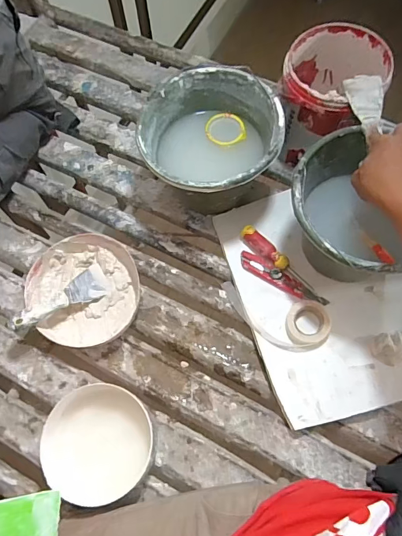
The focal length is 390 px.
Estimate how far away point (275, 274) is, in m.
0.727
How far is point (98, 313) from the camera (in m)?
0.723
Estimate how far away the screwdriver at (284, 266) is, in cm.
73.3
